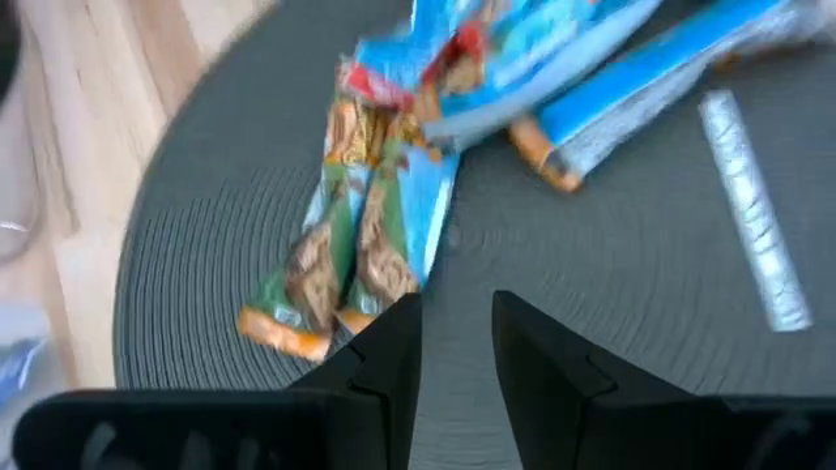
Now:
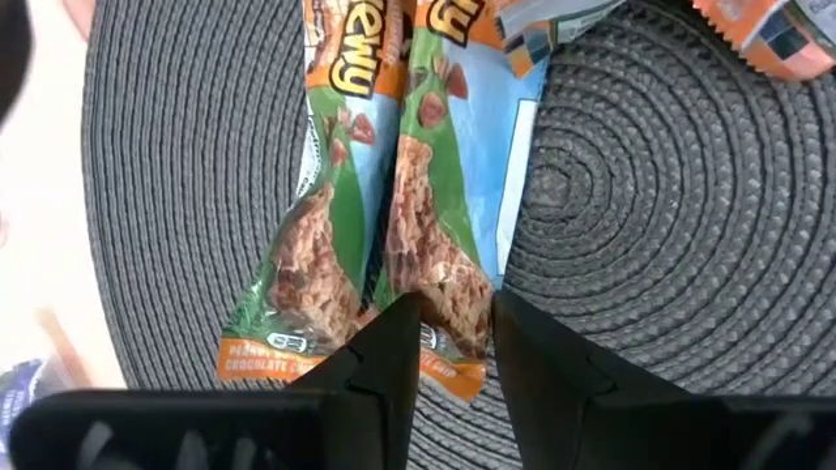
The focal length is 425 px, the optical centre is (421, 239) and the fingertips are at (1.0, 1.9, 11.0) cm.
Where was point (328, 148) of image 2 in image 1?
[333, 195]
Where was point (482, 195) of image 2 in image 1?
[413, 225]
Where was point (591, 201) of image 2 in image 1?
[473, 243]
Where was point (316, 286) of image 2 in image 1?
[316, 276]
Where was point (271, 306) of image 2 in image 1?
[283, 287]
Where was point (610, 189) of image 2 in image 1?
[483, 238]
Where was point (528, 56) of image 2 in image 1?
[439, 152]
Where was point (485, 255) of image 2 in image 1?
[413, 257]
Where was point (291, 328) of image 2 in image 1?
[294, 305]
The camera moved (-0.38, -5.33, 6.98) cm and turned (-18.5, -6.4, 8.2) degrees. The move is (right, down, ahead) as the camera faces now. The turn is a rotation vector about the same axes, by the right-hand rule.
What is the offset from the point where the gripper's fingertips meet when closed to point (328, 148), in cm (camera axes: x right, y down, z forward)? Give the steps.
In image 1: (333, 195)
Lens distortion: small
Corrected for the turn = (333, 195) rotated by (18.5, 6.4, -8.2) degrees = (360, 60)
Disparity in y = 60 − 148 = -88 px
Pixels from centre = 60 − 239 = -179 px
Depth = (focal length × move down − pixels from centre × move ahead) / disparity = (425 × (-5.33) − (-179) × 6.98) / (-88) = (-2265.25 − (-1249.42)) / (-88) = -1015.83 / (-88) = 11.5 cm
Right of the camera = (x − centre x) × depth / focal length = (328 − 421) × 11.5 / 425 = -2.5 cm
Down from the camera = (y − centre y) × depth / focal length = (148 − 239) × 11.5 / 425 = -2.5 cm
Offset = (right, down, depth) − fingertips = (-2.5, -2.5, 11.5) − (1.0, 1.9, 11.0) = (-3.5, -4.4, 0.5) cm
Would closing now pinch that exact spot? no
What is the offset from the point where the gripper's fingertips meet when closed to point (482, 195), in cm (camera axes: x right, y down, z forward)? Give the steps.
In image 1: (413, 225)
Lens distortion: small
Corrected for the turn = (413, 225) rotated by (18.5, 6.4, -8.2) degrees = (449, 79)
Disparity in y = 79 − 195 = -116 px
Pixels from centre = 79 − 239 = -160 px
Depth = (focal length × move down − pixels from centre × move ahead) / disparity = (425 × (-5.33) − (-160) × 6.98) / (-116) = (-2265.25 − (-1116.8)) / (-116) = -1148.45 / (-116) = 9.9 cm
Right of the camera = (x − centre x) × depth / focal length = (482 − 421) × 9.9 / 425 = 1.4 cm
Down from the camera = (y − centre y) × depth / focal length = (195 − 239) × 9.9 / 425 = -1.0 cm
Offset = (right, down, depth) − fingertips = (1.4, -1.0, 9.9) − (1.0, 1.9, 11.0) = (0.4, -2.9, -1.1) cm
Would closing now pinch that exact spot? no
